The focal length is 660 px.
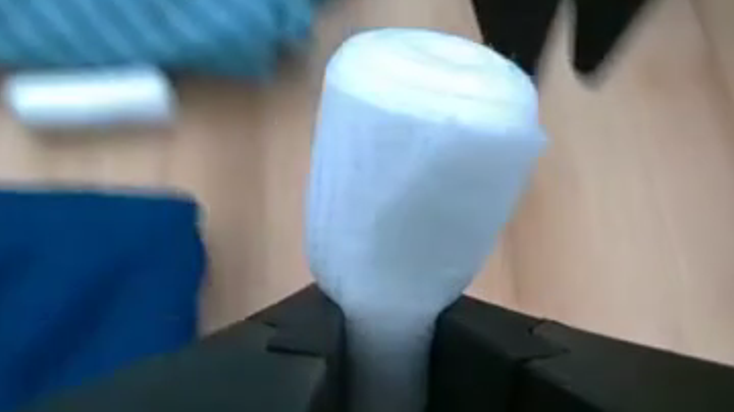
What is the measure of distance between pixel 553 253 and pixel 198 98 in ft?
0.629

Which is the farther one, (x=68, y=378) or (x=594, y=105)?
(x=594, y=105)

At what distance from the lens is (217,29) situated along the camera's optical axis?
1.006 ft

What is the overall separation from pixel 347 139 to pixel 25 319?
8.19 inches

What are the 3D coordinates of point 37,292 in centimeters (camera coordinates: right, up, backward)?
(-12.6, -3.3, -24.4)

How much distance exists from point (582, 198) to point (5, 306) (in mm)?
259

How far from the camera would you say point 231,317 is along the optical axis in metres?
0.292

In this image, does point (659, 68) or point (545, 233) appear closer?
point (545, 233)

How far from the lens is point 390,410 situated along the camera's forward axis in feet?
0.312

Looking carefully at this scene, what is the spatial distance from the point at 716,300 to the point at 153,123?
280 millimetres

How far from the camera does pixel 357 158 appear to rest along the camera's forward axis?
80mm

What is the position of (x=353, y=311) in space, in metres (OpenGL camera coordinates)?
(-0.002, -0.014, -0.089)

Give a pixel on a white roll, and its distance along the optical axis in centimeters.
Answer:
[416,156], 7.7 centimeters

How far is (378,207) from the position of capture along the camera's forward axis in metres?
0.081

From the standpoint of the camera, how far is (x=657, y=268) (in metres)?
0.315

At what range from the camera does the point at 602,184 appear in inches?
13.05

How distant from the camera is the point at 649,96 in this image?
1.166 feet

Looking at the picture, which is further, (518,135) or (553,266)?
(553,266)
